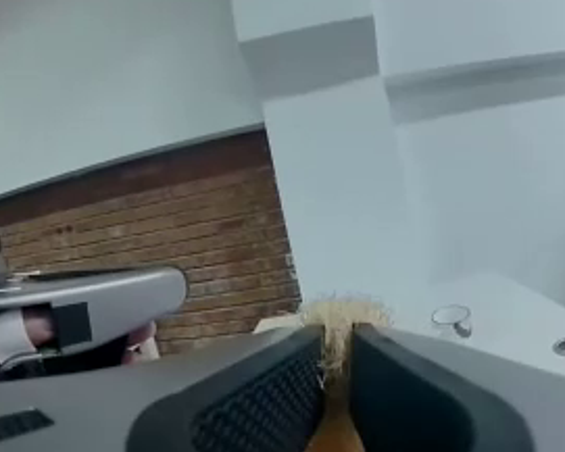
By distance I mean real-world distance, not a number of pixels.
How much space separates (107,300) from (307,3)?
35.61 inches

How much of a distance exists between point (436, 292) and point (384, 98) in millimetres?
623

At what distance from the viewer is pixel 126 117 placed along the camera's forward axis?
110.0cm

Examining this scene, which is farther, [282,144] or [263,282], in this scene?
[263,282]

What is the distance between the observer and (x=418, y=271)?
946 mm

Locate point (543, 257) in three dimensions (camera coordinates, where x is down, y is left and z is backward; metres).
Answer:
(0.167, -1.017, -1.006)

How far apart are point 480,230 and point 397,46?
74.1 cm

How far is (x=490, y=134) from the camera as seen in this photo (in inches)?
38.58

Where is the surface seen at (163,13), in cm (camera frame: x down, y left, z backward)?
(-77.6, 48.2, -101.4)

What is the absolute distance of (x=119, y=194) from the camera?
1296 mm

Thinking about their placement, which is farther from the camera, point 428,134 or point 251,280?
point 251,280

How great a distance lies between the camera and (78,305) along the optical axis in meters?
0.134

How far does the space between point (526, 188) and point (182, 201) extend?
4.434 feet

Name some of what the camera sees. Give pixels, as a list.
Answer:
- clear glass cup [453, 313]

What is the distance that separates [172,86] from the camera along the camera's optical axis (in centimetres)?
105.1

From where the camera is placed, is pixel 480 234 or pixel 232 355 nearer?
pixel 232 355

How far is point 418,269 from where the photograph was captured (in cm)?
94.5

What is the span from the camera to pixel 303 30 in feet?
2.511
